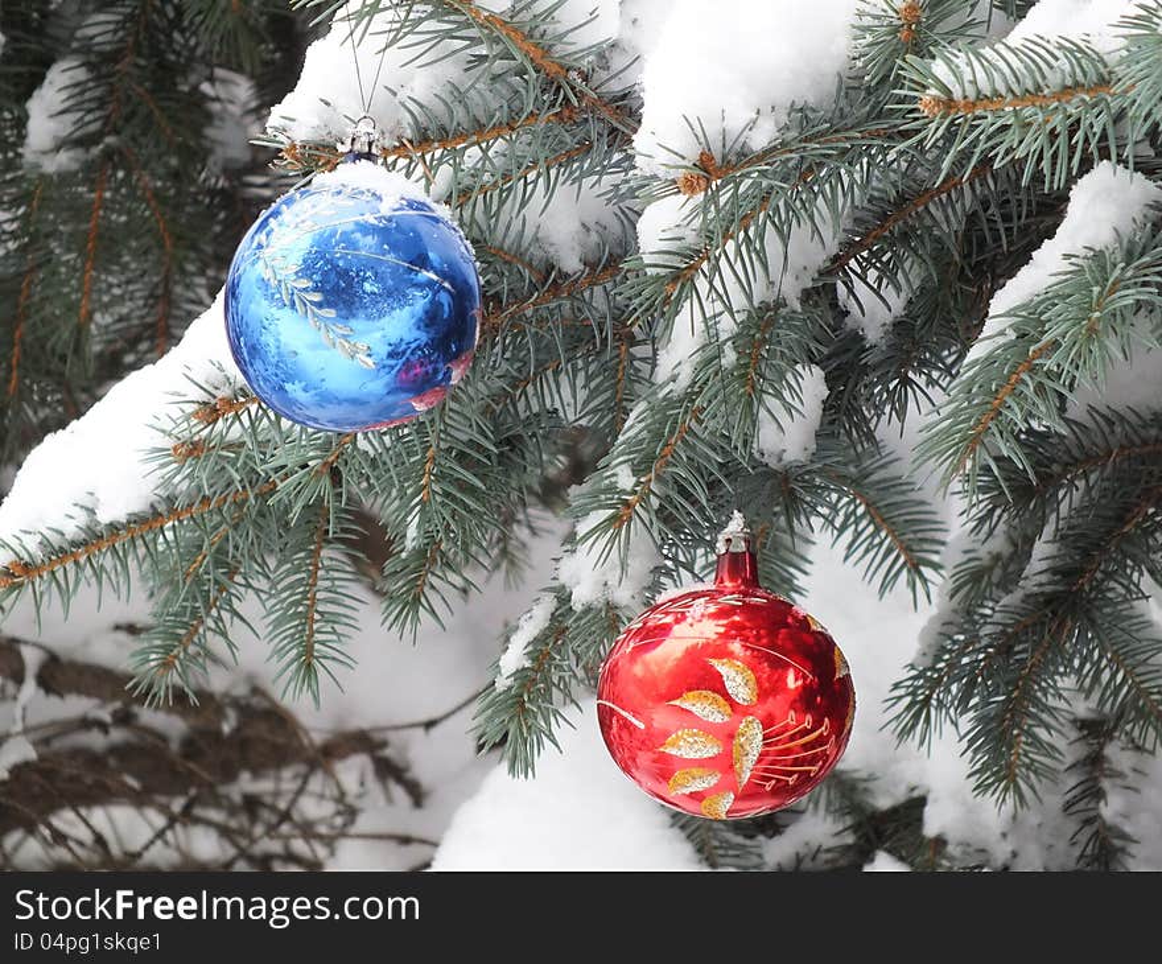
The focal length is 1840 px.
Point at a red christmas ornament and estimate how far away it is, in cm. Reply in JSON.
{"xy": [726, 697], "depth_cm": 51.8}
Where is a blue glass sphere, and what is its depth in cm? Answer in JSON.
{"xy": [353, 301], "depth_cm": 48.2}
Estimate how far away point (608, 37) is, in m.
0.53
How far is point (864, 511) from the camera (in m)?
0.65
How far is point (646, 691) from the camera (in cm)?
52.3
